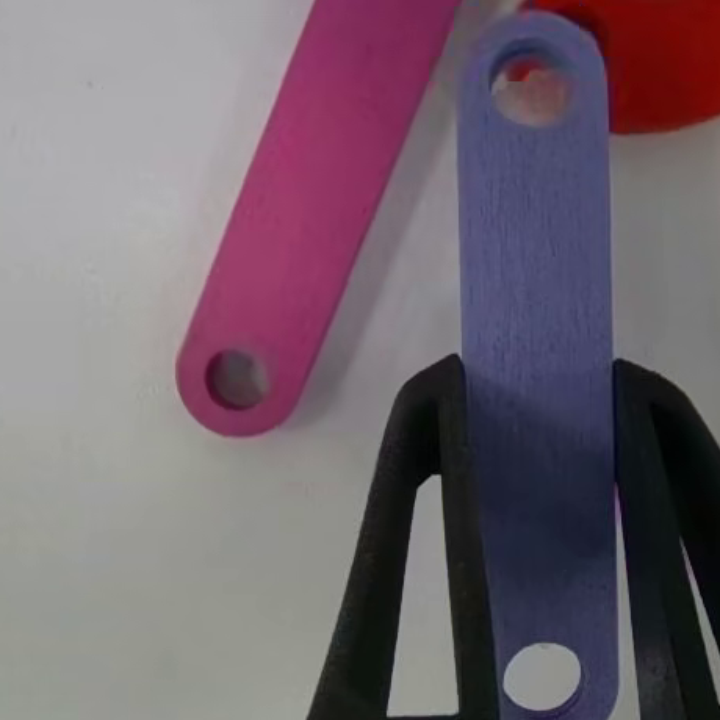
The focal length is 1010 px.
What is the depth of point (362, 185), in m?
0.140
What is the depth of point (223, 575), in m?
0.152
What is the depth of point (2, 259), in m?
0.146
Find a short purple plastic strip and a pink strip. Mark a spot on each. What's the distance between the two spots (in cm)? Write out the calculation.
Short purple plastic strip: pixel (536, 274), depth ~ 11.7 cm
Pink strip: pixel (338, 147), depth ~ 13.9 cm
Offset across the image ~ 3.3 cm
Depth offset = 13.9 - 11.7 = 2.2 cm
Distance = sqrt(offset across the image**2 + depth offset**2) = sqrt(3.3**2 + 2.2**2) = 4.0 cm
